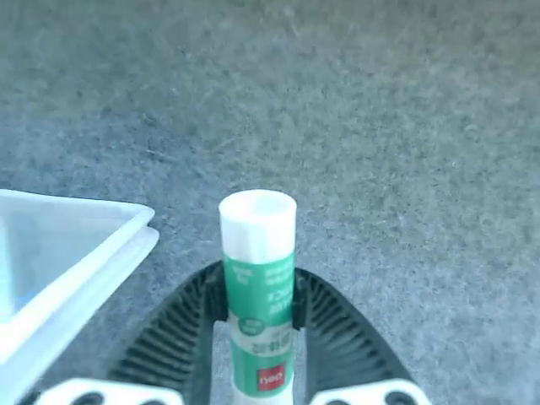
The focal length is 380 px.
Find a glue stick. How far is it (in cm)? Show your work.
Pixel: (267, 286)
Endpoints: (228, 297), (292, 297)
Apparent size = 292 − 228 = 64 px
Real size ≈ 2.0 cm
Distance = focal length × real size ÷ apparent size = 380 × 2.0 ÷ 64 = 11.9 cm
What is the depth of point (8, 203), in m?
0.277
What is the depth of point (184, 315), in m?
0.101
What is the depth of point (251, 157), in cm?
27.8
